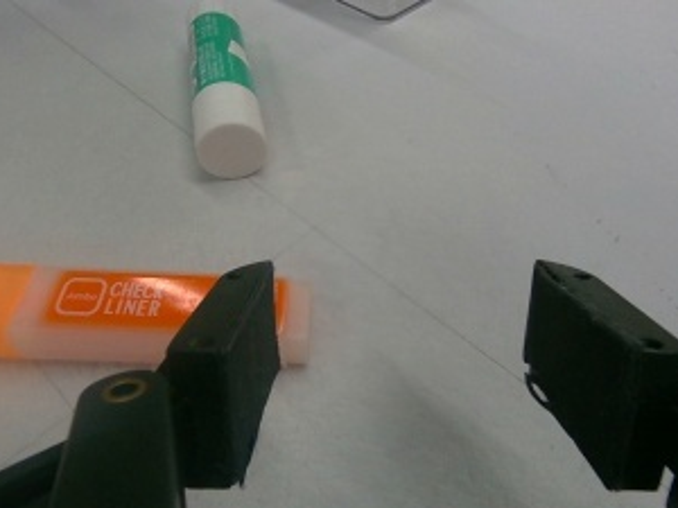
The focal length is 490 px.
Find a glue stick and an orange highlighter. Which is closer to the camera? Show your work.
Glue stick: at (227, 118), depth ≈ 17.2 cm
Orange highlighter: at (12, 310), depth ≈ 13.2 cm
Comparison: 13.2 < 17.2
Closer to the camera: orange highlighter
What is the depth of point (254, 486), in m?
0.124
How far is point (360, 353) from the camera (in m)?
0.146
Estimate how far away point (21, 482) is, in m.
0.060
